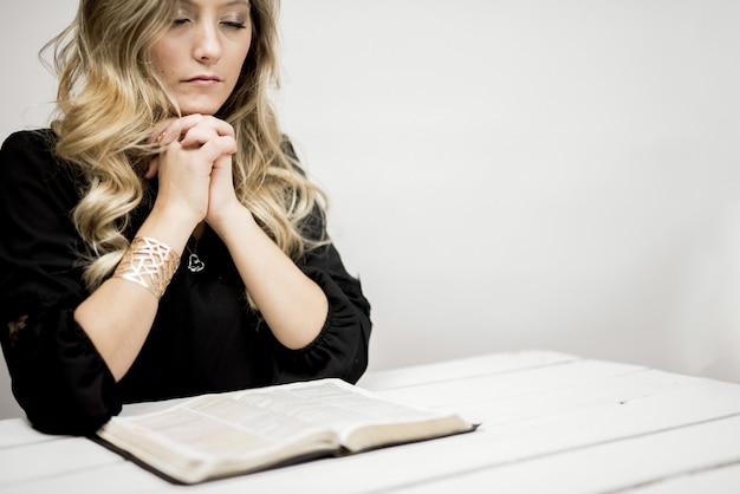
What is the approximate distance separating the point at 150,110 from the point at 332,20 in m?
0.85

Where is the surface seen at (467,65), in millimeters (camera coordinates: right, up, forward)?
(273, 507, 2432)

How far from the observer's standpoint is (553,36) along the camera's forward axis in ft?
8.28

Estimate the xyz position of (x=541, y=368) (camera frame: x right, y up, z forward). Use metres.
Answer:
(0.33, -0.23, 1.67)

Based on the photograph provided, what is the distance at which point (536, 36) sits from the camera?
8.21ft

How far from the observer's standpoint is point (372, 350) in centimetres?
244

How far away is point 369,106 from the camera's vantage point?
7.57 feet

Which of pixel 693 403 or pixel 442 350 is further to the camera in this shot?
pixel 442 350

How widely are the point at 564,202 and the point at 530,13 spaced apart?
556 millimetres

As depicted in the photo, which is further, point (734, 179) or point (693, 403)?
point (734, 179)

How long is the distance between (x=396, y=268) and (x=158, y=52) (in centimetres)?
107

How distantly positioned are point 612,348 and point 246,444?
1.94 metres

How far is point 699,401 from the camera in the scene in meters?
1.34

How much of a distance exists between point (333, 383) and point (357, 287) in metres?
0.39

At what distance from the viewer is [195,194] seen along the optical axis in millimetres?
1451

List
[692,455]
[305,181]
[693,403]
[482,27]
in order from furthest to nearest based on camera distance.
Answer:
[482,27] > [305,181] > [693,403] > [692,455]

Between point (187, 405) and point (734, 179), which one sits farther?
point (734, 179)

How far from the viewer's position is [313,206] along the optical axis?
181 cm

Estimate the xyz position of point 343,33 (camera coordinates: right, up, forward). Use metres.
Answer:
(-0.07, 0.56, 2.27)

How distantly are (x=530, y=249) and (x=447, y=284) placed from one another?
277 millimetres

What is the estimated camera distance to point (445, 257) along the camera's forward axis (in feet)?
8.12

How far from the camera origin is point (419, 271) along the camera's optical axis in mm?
2447

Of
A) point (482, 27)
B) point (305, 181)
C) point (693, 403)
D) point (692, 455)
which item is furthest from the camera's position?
point (482, 27)
